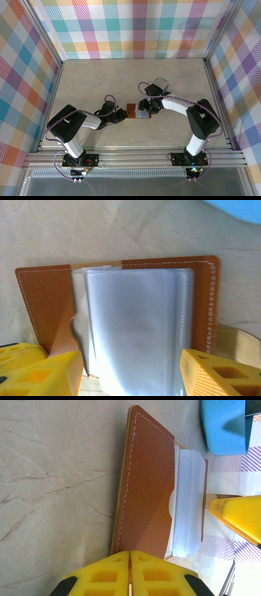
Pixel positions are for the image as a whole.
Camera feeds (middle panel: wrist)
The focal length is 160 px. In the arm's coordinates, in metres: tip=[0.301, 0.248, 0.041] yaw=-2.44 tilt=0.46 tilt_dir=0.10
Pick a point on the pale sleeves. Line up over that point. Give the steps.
Pale sleeves: pixel (134, 322)
Where the gripper would land: (136, 351)
Error right in the picture ≈ -0.001 m
Error up in the picture ≈ 0.019 m
Picture right, in the arm's axes = (cos(yaw), sin(yaw)) = (cos(-2.44), sin(-2.44)) = (-0.764, -0.645)
Picture up, in the arm's axes = (-sin(yaw), cos(yaw)) = (0.645, -0.764)
Move = error right * picture right + error up * picture up = -0.001 * (-0.764, -0.645) + 0.019 * (0.645, -0.764) = (0.013, -0.014) m
New position = tip + move = (0.301, 0.248) + (0.013, -0.014) = (0.314, 0.234) m
Distance to move = sqrt(0.013^2 + (-0.014)^2) = 0.019 m
Lined up before the move (within 0.02 m)? 0.019 < 0.02, so yes
